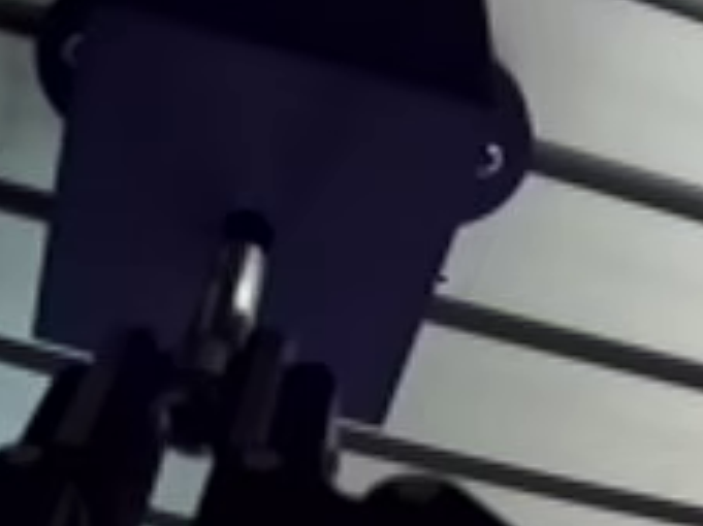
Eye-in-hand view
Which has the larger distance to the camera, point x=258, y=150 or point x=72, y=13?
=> Point x=72, y=13 is deeper.
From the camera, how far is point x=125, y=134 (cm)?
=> Roughly 21.1 centimeters from the viewpoint.
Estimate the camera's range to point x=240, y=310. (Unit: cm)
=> It's 19.8 centimeters away.
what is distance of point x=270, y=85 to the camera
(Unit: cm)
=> Around 20.5 centimeters.
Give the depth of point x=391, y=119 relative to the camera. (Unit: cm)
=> It's roughly 20.7 centimeters from the lens.
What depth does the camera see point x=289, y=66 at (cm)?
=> 20.3 centimeters, roughly.
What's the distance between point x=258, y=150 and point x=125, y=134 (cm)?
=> Looks like 2.4 centimeters.
